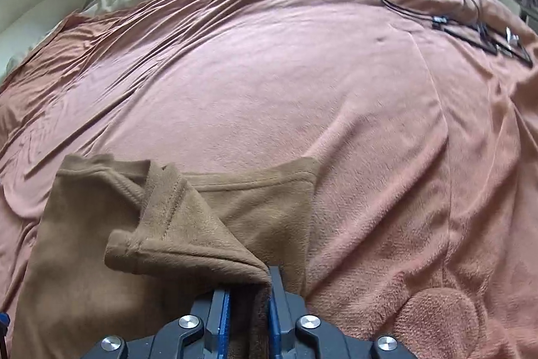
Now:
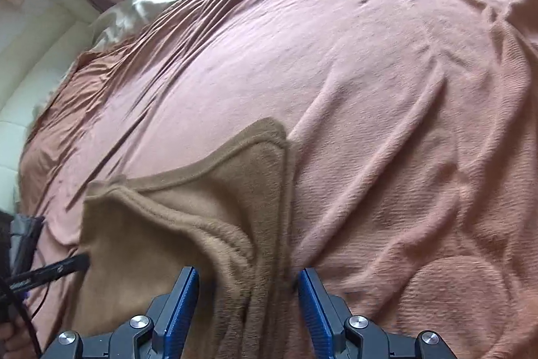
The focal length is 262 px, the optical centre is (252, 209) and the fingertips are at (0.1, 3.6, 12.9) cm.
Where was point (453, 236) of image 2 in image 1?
[441, 271]
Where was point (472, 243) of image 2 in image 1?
[455, 278]
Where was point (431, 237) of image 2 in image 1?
[425, 270]
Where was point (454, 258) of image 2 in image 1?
[441, 288]
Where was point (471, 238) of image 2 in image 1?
[454, 275]
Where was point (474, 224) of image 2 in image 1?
[458, 264]
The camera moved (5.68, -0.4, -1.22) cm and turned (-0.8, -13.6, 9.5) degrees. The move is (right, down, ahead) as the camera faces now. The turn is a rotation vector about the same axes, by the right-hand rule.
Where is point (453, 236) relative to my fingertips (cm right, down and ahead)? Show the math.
In image 1: (441, 271)
Lens distortion: too large to triangulate
Depth by eye ~ 11.8 cm
Right of the camera ~ 11.7 cm
Down from the camera ~ 1.6 cm
From the fingertips = (right, down, depth) - fingertips = (11.7, 1.6, 11.8) - (0.1, 3.6, 12.9) = (11.6, -2.0, -1.1) cm
Between the fingers? no
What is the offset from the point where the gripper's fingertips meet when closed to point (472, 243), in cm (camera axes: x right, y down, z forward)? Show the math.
In image 1: (455, 278)
Lens distortion: too large to triangulate
Depth by eye ~ 11.0 cm
Right of the camera ~ 12.8 cm
Down from the camera ~ 2.0 cm
From the fingertips = (right, down, depth) - fingertips = (12.8, 2.0, 11.0) - (0.1, 3.6, 12.9) = (12.7, -1.6, -1.9) cm
Between the fingers? no
